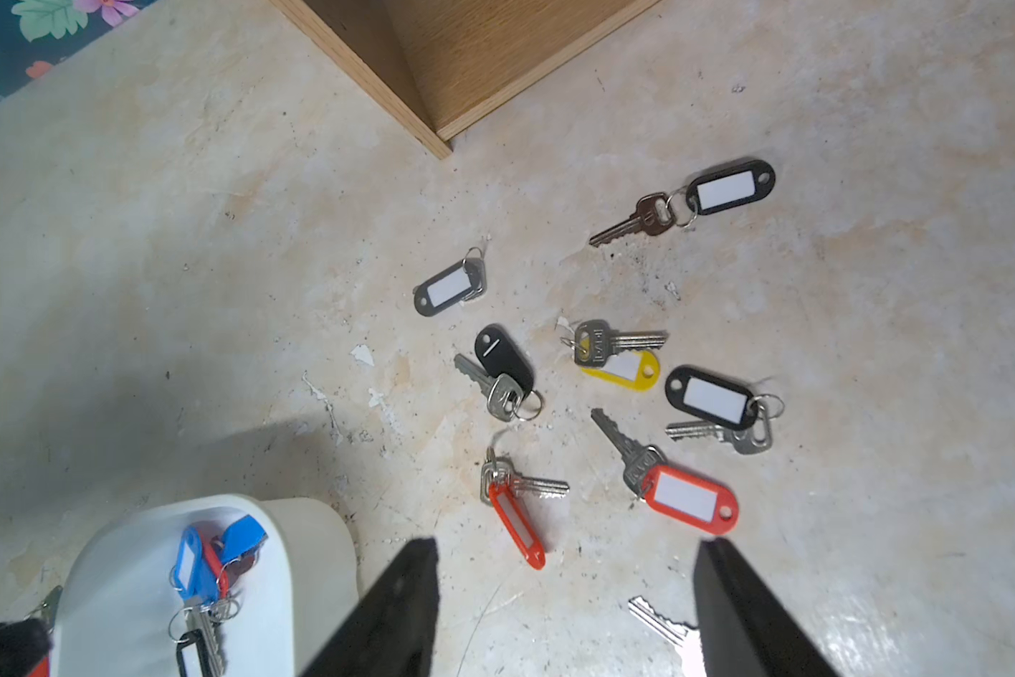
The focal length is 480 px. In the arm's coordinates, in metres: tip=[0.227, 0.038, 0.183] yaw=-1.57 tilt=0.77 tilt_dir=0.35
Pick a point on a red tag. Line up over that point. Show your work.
Red tag: pixel (699, 503)
Going straight down, the gripper lands at: (656, 479)
Offset right in the picture ≈ 0.022 m
Offset up in the picture ≈ -0.010 m
Picture right, in the arm's axes = (cos(yaw), sin(yaw)) = (cos(-1.57), sin(-1.57)) = (0.001, -1.000)
Picture up, in the arm's axes = (-sin(yaw), cos(yaw)) = (1.000, 0.001)
Move = offset right × picture right + offset up × picture up = 0.022 × (0.001, -1.000) + (-0.010) × (1.000, 0.001) = (-0.010, -0.022) m
Goal = tip + move = (0.227, 0.038) + (-0.010, -0.022) = (0.217, 0.016) m
Length of the move = √((-0.010)² + (-0.022)²) = 0.024 m
Already lined up (within 0.02 m)? 0.024 ≥ 0.02, so no
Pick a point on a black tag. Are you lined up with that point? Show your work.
Black tag: pixel (494, 347)
Going straight down, the gripper lands at: (656, 479)
Offset right in the picture ≈ -0.094 m
Offset up in the picture ≈ 0.068 m
Picture right, in the arm's axes = (cos(yaw), sin(yaw)) = (cos(-1.57), sin(-1.57)) = (0.001, -1.000)
Picture up, in the arm's axes = (-sin(yaw), cos(yaw)) = (1.000, 0.001)
Move = offset right × picture right + offset up × picture up = -0.094 × (0.001, -1.000) + 0.068 × (1.000, 0.001) = (0.068, 0.094) m
Goal = tip + move = (0.227, 0.038) + (0.068, 0.094) = (0.295, 0.132) m
Length of the move = √(0.068² + 0.094²) = 0.116 m
Lined up (within 0.02 m)? 0.116 ≥ 0.02, so no
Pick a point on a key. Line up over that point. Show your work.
Key: pixel (652, 219)
Going straight down, the gripper lands at: (656, 479)
Offset right in the picture ≈ 0.004 m
Offset up in the picture ≈ 0.137 m
Picture right, in the arm's axes = (cos(yaw), sin(yaw)) = (cos(-1.57), sin(-1.57)) = (0.001, -1.000)
Picture up, in the arm's axes = (-sin(yaw), cos(yaw)) = (1.000, 0.001)
Move = offset right × picture right + offset up × picture up = 0.004 × (0.001, -1.000) + 0.137 × (1.000, 0.001) = (0.137, -0.004) m
Goal = tip + move = (0.227, 0.038) + (0.137, -0.004) = (0.364, 0.034) m
Length of the move = √(0.137² + (-0.004)²) = 0.137 m
Already lined up (within 0.02 m)? 0.137 ≥ 0.02, so no
